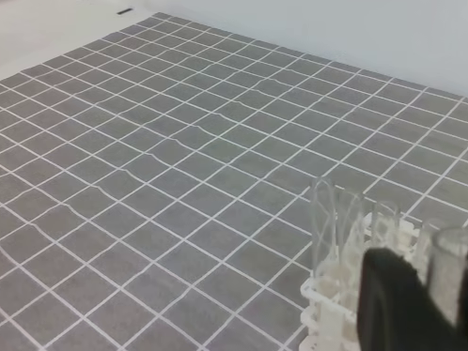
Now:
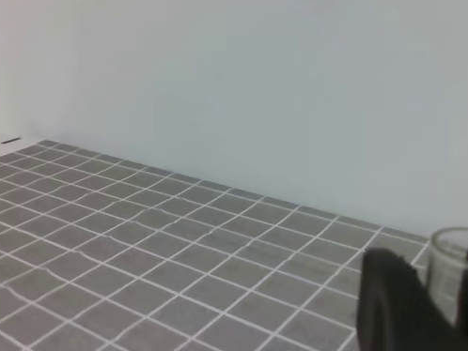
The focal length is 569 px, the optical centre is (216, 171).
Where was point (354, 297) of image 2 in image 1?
[442, 153]
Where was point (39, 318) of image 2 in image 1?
[206, 163]
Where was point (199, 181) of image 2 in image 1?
[303, 55]
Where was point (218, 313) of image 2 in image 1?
[337, 163]
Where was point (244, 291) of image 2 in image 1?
[355, 147]
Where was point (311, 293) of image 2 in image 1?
[407, 150]
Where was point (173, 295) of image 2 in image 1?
[300, 149]
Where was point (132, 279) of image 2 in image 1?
[266, 136]
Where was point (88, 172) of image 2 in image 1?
[205, 44]
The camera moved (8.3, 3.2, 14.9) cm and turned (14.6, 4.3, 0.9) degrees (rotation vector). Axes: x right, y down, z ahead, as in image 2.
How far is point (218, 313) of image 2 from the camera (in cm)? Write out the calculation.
Match in image 1: (337, 163)
Lens distortion: small
Without the rotation = (337, 163) rotated by (-14.6, -4.3, -0.9) degrees = (297, 308)
Disparity in x = 297 − 218 = 79 px
Pixels from centre = 297 − 216 = 81 px
Depth = (focal length × move right − pixels from centre × move ahead) ÷ disparity = (569 × 8.3 − 81 × 14.9) ÷ 79 = (4722.7 − 1206.9) ÷ 79 = 3515.8 ÷ 79 = 44.5 cm
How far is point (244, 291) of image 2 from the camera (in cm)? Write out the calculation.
Match in image 1: (355, 147)
Lens distortion: small
Without the rotation = (355, 147) rotated by (-14.6, -4.3, -0.9) degrees = (313, 291)
Disparity in x = 313 − 244 = 69 px
Pixels from centre = 313 − 216 = 97 px
Depth = (focal length × move right − pixels from centre × move ahead) ÷ disparity = (569 × 8.3 − 97 × 14.9) ÷ 69 = (4722.7 − 1445.3) ÷ 69 = 3277.4 ÷ 69 = 47.5 cm
